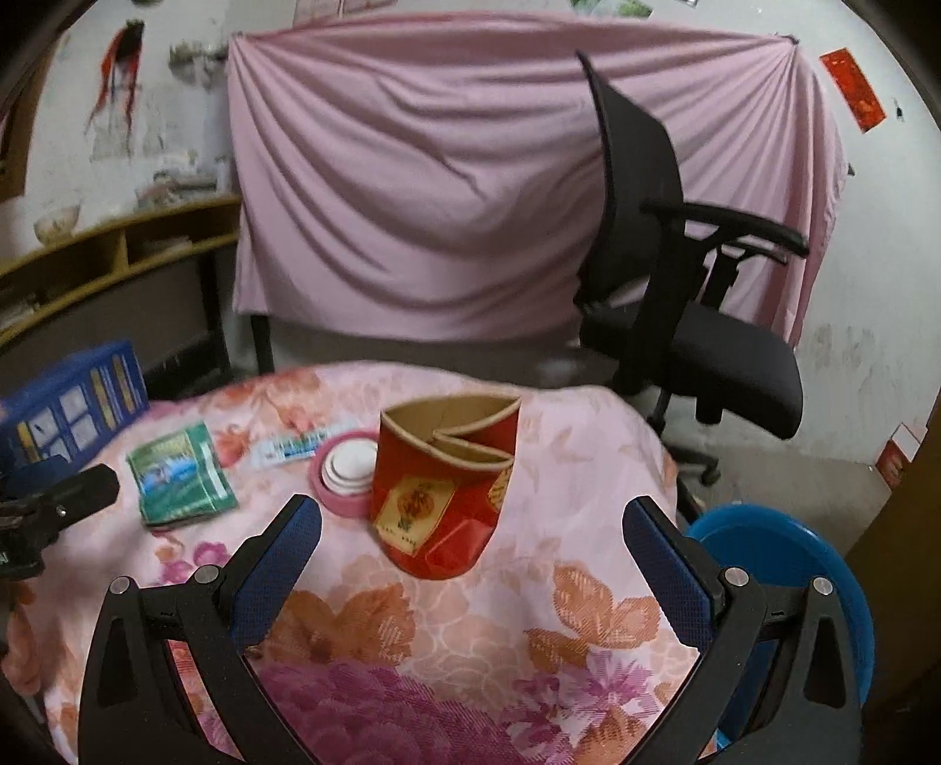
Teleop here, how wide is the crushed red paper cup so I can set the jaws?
around 0.064 m
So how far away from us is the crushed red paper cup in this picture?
around 0.155 m
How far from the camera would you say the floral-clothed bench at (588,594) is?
around 0.142 m
